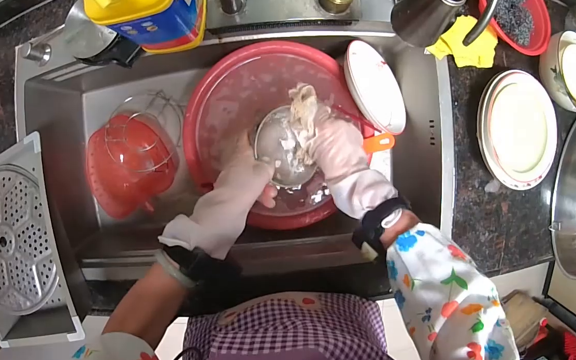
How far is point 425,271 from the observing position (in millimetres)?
307

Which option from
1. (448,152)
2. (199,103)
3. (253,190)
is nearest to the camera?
(253,190)

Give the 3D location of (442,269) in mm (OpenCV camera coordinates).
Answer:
(165, 92, 300)

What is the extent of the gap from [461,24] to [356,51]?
20.4cm

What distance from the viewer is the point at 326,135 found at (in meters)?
0.418

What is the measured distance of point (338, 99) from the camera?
21.61 inches

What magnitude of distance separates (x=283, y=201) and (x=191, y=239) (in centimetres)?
24.5

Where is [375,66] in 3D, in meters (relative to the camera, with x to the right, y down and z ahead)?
(0.168, -0.220, 0.570)

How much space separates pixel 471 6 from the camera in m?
0.420

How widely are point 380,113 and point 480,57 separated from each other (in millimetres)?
216

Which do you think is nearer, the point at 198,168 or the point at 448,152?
the point at 448,152

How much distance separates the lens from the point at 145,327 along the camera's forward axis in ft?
1.007

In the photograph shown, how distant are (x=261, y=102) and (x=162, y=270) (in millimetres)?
331

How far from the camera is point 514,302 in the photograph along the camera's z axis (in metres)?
1.212

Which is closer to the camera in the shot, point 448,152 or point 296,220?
point 448,152

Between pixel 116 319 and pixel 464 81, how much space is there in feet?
1.962

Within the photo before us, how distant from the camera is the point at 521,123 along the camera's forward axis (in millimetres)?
404

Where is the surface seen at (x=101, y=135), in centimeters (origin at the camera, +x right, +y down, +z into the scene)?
(-38.7, -10.0, 57.8)

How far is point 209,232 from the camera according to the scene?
1.125 feet

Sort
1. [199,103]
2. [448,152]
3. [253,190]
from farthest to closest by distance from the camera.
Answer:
[199,103]
[448,152]
[253,190]

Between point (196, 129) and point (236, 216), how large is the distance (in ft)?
0.808

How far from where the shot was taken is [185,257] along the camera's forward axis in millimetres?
334
